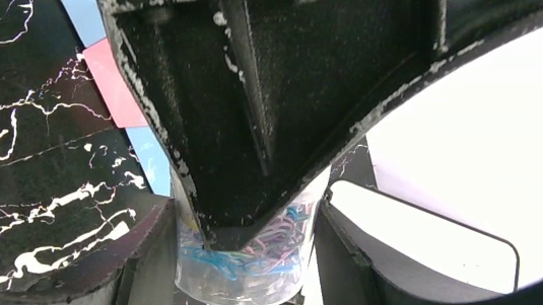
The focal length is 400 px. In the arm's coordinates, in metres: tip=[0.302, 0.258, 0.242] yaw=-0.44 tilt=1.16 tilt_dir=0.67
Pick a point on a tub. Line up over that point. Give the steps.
Tub: pixel (244, 265)
Where the gripper would land: (43, 203)
Error right in the image ≈ -0.014 m (as if seen from straight overhead; perspective puts the point's pixel right of the landing spot)
Error up in the image ≈ -0.018 m
Image right, in the arm's axes = (cos(yaw), sin(yaw)) = (cos(-0.44), sin(-0.44)) = (0.905, -0.426)
Image up, in the arm's axes = (-sin(yaw), cos(yaw)) = (0.426, 0.905)
Move = error right * image right + error up * image up = -0.014 * (0.905, -0.426) + (-0.018) * (0.426, 0.905) = (-0.020, -0.010) m
Goal = tip + move = (0.302, 0.258) + (-0.020, -0.010) = (0.282, 0.248) m
Distance to move = sqrt((-0.020)^2 + (-0.010)^2) = 0.022 m
Lined up already (within 0.02 m)? 0.022 >= 0.02, so no
